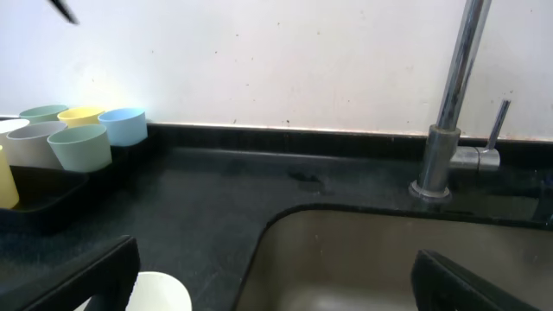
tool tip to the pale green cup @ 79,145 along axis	28.4 cm.
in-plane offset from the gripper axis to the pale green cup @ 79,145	28.2 cm to the left and 9.6 cm down.
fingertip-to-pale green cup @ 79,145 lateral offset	28.2 cm to the left.
